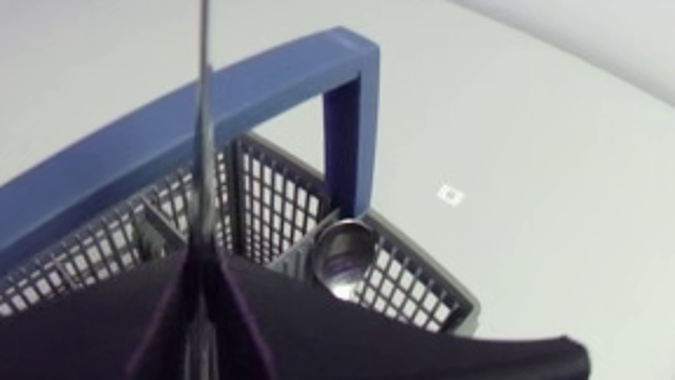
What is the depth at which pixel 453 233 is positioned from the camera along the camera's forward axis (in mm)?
373

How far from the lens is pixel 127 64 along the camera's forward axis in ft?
1.548

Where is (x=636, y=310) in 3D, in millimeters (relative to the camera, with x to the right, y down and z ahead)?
(221, 91, 337)

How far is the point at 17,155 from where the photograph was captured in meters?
0.381

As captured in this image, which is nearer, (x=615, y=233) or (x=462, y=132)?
(x=615, y=233)

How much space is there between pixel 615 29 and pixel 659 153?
0.146 m

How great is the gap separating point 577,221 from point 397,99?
0.187 metres

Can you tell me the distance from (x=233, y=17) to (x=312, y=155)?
0.718ft

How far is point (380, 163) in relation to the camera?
0.410 metres

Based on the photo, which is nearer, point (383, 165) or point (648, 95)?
point (383, 165)

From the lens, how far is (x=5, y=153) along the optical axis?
381mm

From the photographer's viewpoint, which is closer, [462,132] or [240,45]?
[462,132]

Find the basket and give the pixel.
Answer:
(287, 207)

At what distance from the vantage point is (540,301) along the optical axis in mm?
341

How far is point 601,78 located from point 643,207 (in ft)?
0.559

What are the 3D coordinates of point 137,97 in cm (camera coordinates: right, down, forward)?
(-17.6, -8.1, 44.2)

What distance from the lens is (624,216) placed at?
1.290 ft

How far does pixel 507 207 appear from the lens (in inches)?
15.40
